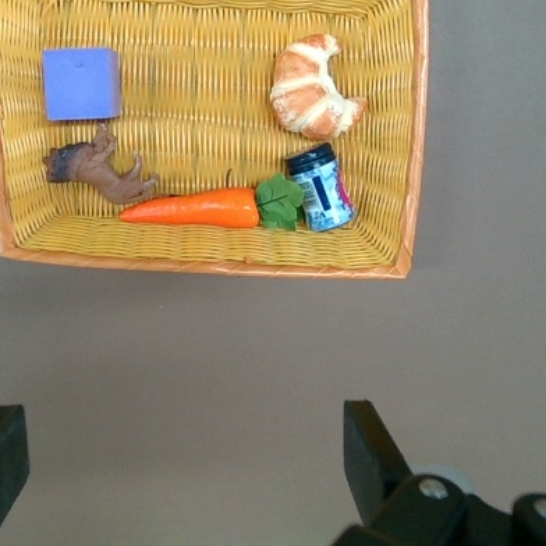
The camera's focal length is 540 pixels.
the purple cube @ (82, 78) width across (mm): 66
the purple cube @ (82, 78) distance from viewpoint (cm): 48.2
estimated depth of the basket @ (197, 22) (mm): 528
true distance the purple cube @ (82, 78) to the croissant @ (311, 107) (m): 0.210
